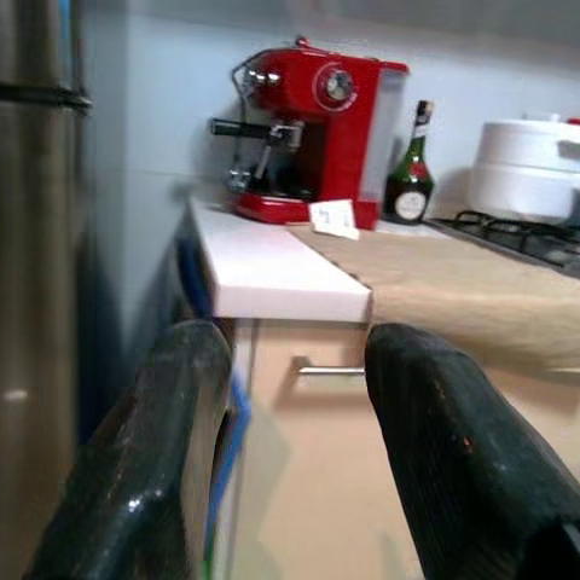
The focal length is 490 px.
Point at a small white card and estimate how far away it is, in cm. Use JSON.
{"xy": [335, 220], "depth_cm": 82.1}
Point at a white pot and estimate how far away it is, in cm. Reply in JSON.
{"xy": [528, 163], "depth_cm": 84.9}
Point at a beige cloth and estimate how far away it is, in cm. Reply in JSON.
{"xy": [457, 283], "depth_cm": 56.5}
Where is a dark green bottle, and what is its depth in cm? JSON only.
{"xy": [411, 170], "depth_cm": 93.9}
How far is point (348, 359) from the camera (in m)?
0.532
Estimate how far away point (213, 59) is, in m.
0.896
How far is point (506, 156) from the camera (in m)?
0.864
